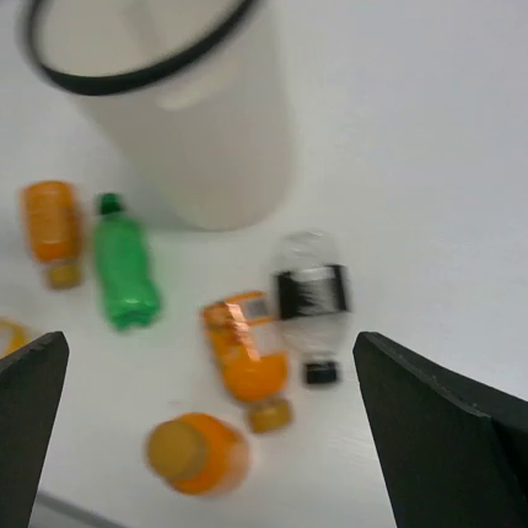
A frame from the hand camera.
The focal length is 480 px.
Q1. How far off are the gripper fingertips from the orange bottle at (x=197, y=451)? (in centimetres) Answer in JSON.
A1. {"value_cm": 21.1}

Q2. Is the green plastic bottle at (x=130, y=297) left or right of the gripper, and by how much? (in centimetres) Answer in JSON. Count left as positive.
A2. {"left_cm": 7.8}

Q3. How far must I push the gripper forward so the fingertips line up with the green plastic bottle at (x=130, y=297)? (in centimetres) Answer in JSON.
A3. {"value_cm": 21.3}

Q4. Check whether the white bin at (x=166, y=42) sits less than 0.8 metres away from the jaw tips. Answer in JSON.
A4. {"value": true}

